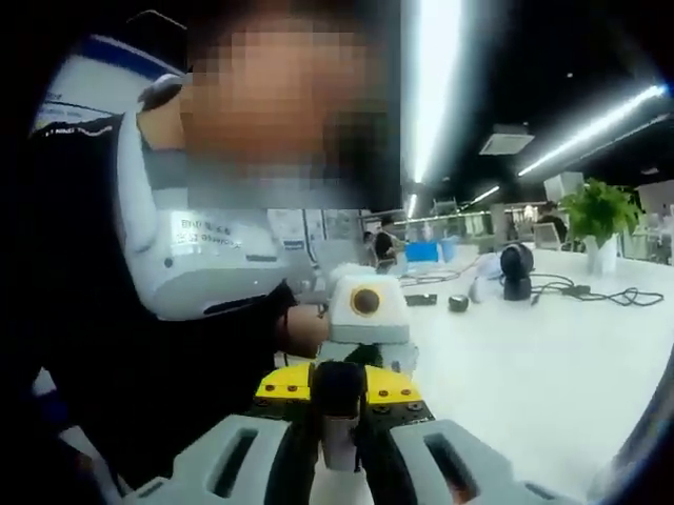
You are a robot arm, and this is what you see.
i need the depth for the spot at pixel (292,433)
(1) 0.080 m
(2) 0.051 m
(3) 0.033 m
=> (2) 0.051 m
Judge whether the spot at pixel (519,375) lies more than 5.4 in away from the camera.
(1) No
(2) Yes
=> (2) Yes
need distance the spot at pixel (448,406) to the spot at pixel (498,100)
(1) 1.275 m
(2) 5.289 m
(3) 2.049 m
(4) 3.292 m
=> (4) 3.292 m
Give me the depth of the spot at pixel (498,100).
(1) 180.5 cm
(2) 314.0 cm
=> (1) 180.5 cm
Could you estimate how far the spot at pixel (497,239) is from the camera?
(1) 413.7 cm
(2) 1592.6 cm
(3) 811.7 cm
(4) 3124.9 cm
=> (1) 413.7 cm
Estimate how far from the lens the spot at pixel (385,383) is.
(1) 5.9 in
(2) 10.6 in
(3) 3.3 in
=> (3) 3.3 in
